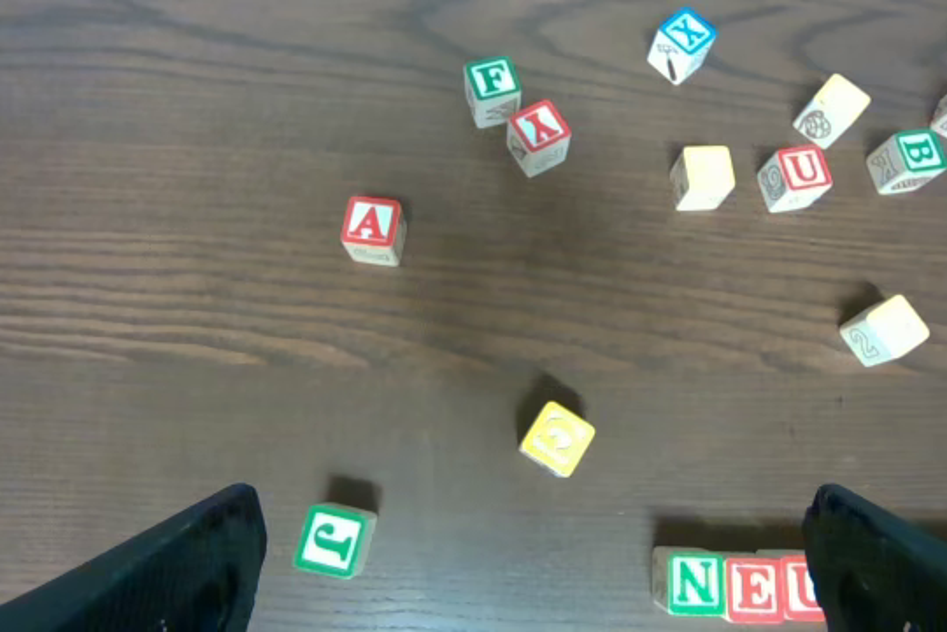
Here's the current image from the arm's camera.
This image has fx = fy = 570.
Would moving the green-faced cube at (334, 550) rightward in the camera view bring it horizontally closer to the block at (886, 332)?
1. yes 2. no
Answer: 1
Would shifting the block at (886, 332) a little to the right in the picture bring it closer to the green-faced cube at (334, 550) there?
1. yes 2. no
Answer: 2
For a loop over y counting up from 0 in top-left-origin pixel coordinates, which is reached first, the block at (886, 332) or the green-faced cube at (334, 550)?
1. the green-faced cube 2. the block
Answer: 2
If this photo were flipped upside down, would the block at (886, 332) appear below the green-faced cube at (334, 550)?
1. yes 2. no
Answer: 1
